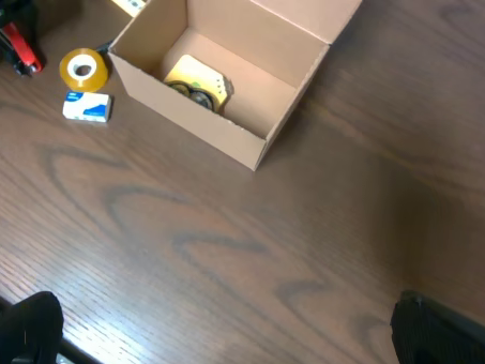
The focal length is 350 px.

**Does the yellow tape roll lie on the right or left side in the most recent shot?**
Left

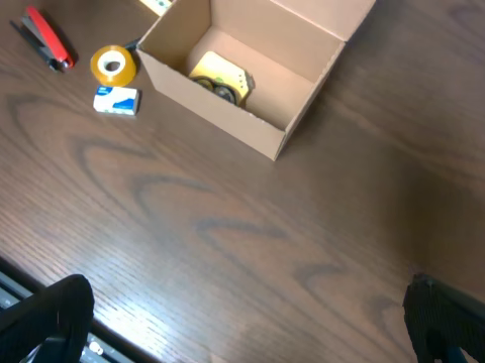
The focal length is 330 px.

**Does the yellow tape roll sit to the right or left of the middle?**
Left

